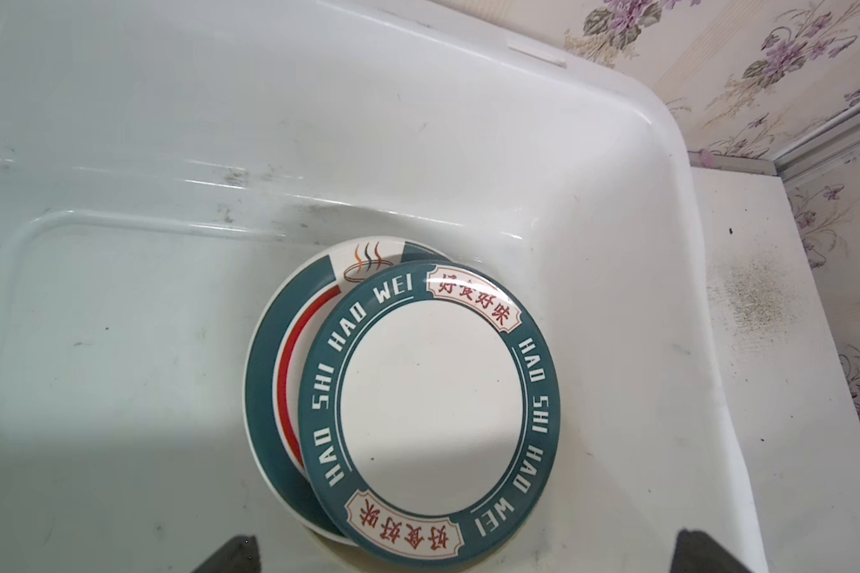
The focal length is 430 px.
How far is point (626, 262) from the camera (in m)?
0.285
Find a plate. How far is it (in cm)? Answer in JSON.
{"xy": [430, 395], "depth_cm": 29.6}
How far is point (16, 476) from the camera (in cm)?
21.5
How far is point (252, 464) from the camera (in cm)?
25.8
